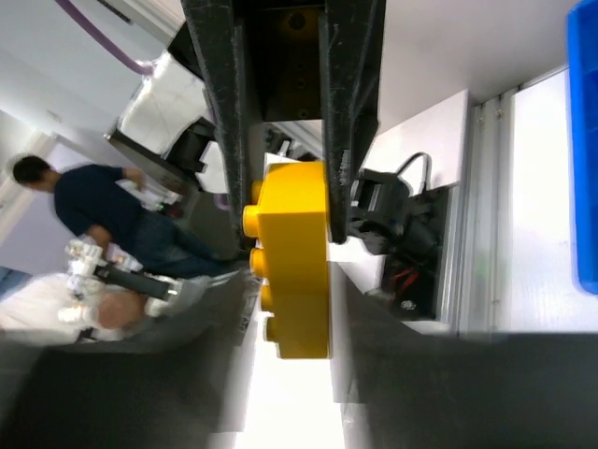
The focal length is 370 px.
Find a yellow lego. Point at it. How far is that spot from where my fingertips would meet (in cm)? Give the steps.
Where the fingertips would meet: pixel (292, 269), depth: about 14.9 cm
Yellow lego: pixel (290, 210), depth: about 9.9 cm
Forward = object depth - fingertip depth = 9.9 - 14.9 = -5.0 cm
Right of the fingertips: about 0.1 cm
Down from the fingertips: about -2.2 cm
Total distance = sqrt(forward^2 + right^2 + down^2) = sqrt((-5.0)^2 + 0.1^2 + (-2.2)^2) = 5.5 cm
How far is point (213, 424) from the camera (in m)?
0.104
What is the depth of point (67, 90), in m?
2.256
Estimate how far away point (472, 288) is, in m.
0.434
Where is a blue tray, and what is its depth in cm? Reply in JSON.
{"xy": [582, 27], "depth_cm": 39.7}
